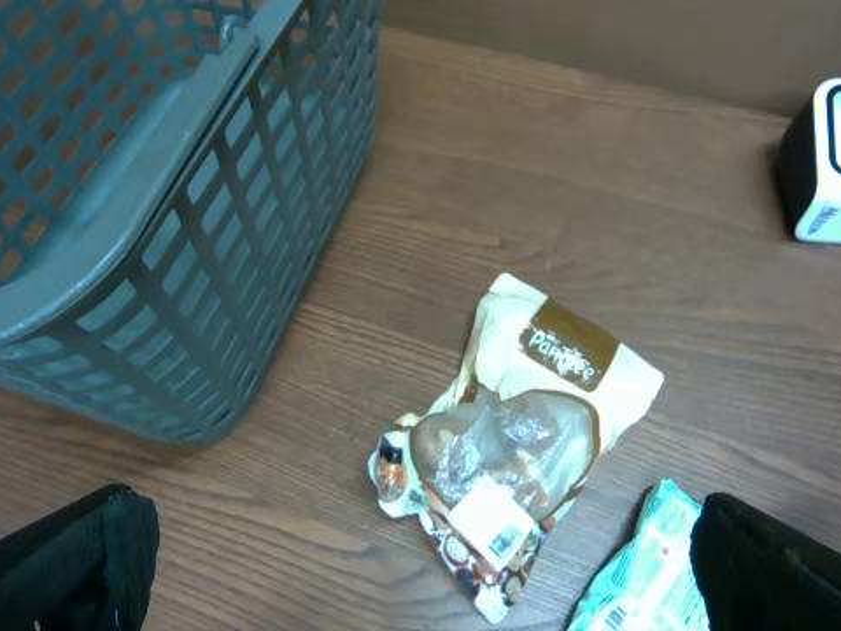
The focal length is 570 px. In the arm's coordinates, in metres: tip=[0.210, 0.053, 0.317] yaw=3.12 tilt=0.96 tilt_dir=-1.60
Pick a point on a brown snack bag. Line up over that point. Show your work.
Brown snack bag: at (531, 430)
Going straight down, the gripper lands at: (412, 603)
Gap right in the image ≈ 0.084 m
Gap up in the image ≈ 0.111 m
Image right, in the arm's axes = (cos(yaw), sin(yaw)) = (cos(3.12), sin(3.12)) = (-1.000, 0.022)
Image up, in the arm's axes = (-sin(yaw), cos(yaw)) = (-0.022, -1.000)
Move = gap right * image right + gap up * image up = 0.084 * (-1.000, 0.022) + 0.111 * (-0.022, -1.000) = (-0.086, -0.109) m
Goal = tip + move = (0.210, 0.053) + (-0.086, -0.109) = (0.124, -0.056) m
Distance to move = sqrt((-0.086)^2 + (-0.109)^2) = 0.139 m
Lined up to begin with (within 0.02 m)? 0.139 >= 0.02, so no
